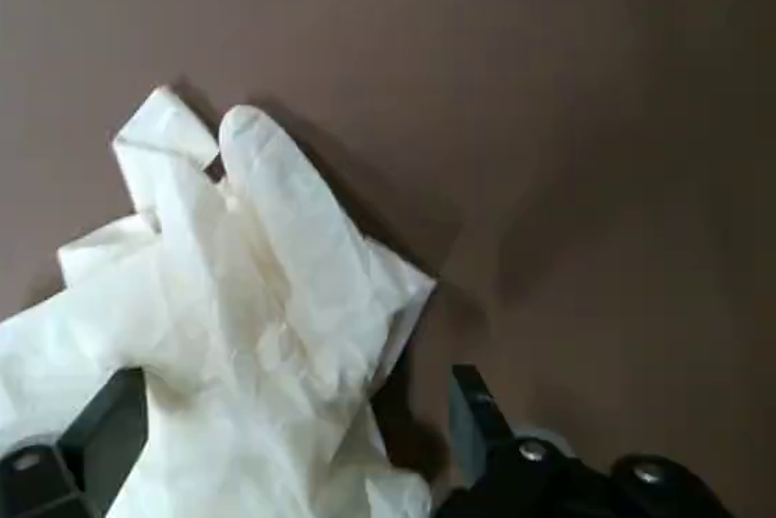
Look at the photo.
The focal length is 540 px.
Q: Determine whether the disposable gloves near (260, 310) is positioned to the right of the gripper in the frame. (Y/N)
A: N
